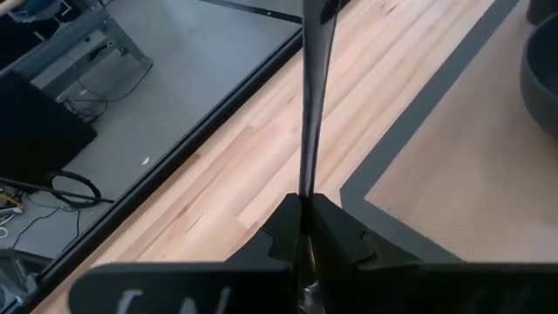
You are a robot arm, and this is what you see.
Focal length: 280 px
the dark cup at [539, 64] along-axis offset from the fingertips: 16.7 cm
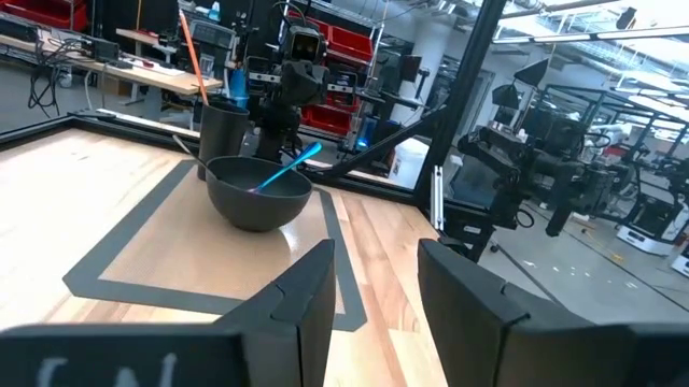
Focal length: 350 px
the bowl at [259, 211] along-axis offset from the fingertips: 31.2 cm
